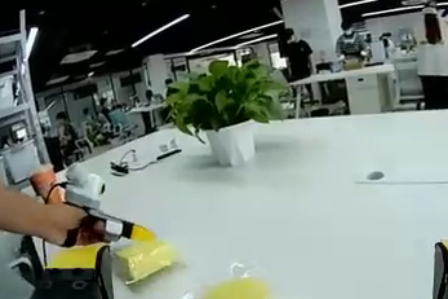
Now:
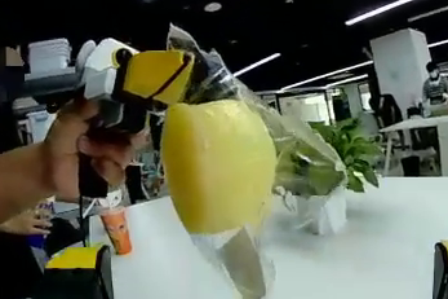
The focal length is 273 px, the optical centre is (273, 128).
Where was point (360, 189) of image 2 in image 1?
[265, 121]
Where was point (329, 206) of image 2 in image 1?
[239, 141]
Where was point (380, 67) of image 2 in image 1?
[290, 26]
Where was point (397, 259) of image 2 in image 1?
[303, 177]
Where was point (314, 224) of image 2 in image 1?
[226, 158]
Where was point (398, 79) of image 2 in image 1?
[308, 37]
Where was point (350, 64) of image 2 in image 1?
[260, 24]
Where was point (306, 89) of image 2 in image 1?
[216, 50]
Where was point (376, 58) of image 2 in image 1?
[286, 18]
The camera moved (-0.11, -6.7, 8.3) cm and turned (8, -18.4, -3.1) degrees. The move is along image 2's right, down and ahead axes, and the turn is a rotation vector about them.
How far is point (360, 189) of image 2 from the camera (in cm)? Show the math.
Match in image 1: (265, 121)
Lens distortion: too large to triangulate
Depth: about 69.2 cm
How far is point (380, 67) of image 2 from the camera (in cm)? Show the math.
Match in image 1: (290, 26)
Lens distortion: too large to triangulate
Depth: about 527.2 cm
